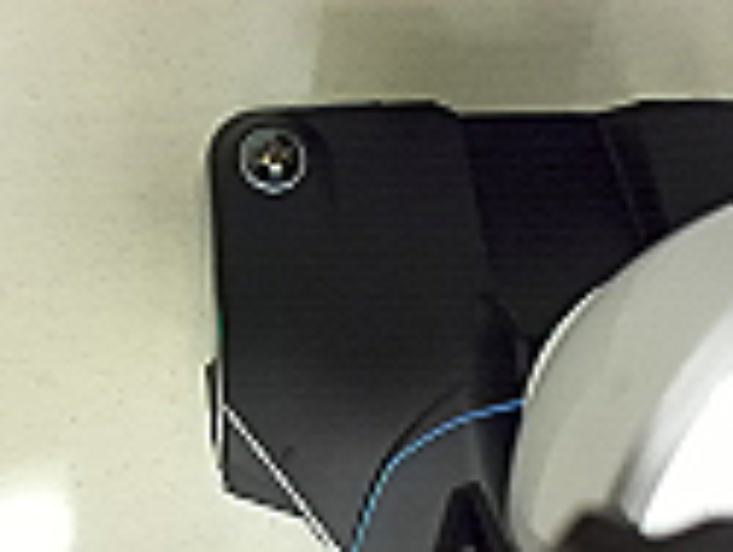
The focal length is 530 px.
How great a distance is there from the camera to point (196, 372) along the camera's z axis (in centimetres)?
70.5

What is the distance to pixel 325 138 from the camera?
18.47 inches

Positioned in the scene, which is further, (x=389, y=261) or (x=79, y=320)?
(x=79, y=320)

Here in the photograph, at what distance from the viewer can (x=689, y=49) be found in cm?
88.0

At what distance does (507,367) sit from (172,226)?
19.75 inches

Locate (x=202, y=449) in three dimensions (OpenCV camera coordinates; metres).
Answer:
(-0.206, 0.219, 0.696)

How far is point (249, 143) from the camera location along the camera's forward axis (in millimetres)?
449

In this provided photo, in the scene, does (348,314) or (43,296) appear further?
(43,296)

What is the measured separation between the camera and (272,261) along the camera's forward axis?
440 millimetres

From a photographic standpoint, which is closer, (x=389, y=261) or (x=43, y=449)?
(x=389, y=261)

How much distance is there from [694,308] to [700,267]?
0.87 inches

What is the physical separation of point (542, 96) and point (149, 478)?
78.2 centimetres

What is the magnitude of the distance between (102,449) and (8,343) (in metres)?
0.174

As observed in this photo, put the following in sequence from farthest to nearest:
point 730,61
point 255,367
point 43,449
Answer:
point 730,61, point 43,449, point 255,367

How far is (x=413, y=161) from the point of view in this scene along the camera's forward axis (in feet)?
1.545

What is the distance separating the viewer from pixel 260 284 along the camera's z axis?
435mm

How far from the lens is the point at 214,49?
30.33 inches

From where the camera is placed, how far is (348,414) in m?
0.410

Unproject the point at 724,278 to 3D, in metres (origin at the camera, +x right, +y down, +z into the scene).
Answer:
(0.134, 0.001, 0.188)

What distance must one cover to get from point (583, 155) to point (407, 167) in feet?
0.694

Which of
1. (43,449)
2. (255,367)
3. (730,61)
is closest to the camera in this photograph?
(255,367)

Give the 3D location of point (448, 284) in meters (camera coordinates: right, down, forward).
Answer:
(0.069, 0.007, 0.441)

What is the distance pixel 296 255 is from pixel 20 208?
0.474 meters
